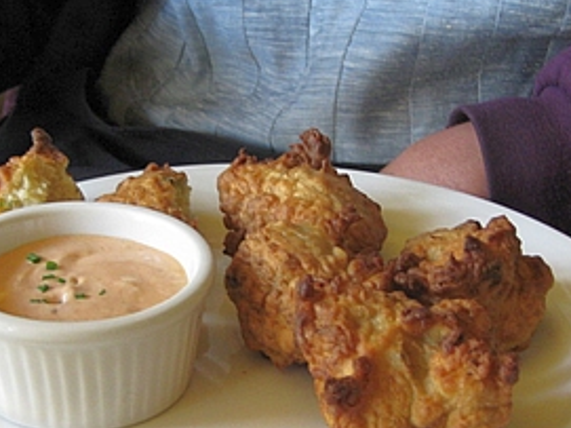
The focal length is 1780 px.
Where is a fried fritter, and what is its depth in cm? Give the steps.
Location: (289, 237)
Opposite edges: (258, 351), (319, 131)
Size in pixels = sqrt((319 - 258)^2 + (351 - 131)^2) = 228 px
Physical size: about 7.1 cm
Distance from the camera = focal length * physical size / size in pixels = 1780 * 7.1 / 228 = 55.4 cm
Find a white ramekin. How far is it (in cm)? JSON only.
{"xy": [85, 348], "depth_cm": 49.4}
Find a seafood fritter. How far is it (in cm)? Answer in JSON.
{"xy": [403, 378], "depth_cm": 47.3}
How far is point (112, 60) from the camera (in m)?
0.797
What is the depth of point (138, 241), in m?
0.554
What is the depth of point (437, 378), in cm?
47.0
